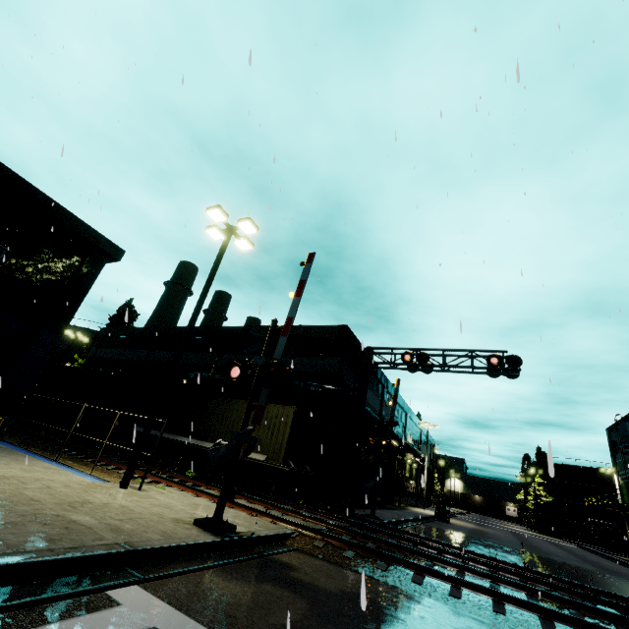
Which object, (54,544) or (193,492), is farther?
(193,492)

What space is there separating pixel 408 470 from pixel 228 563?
39.0 meters

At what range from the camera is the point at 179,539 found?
18.4 ft

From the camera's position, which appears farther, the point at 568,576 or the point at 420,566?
the point at 568,576

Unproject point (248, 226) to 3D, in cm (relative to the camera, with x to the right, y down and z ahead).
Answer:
(-268, -356, 1272)

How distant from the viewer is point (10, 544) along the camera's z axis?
392 cm

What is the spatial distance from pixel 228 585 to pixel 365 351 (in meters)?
15.0

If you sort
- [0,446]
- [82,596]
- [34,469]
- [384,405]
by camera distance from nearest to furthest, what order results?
[82,596] < [34,469] < [0,446] < [384,405]

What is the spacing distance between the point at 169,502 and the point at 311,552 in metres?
4.04

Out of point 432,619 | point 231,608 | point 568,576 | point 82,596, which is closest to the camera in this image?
point 82,596

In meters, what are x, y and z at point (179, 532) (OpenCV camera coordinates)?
(-2.62, 4.22, 6.10)

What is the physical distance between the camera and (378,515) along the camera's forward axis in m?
18.6

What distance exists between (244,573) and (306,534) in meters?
3.82

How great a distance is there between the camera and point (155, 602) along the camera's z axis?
12.9 ft

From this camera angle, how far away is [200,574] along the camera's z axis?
201 inches

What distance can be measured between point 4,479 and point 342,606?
769 centimetres

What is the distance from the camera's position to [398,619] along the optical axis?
16.8 feet

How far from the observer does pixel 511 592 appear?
795cm

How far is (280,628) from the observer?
13.1ft

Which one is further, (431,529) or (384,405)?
(384,405)

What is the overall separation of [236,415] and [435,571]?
11841 millimetres

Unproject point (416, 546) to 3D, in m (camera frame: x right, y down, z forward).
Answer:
(3.53, 8.07, 10.92)

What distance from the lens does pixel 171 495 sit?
9.64 metres
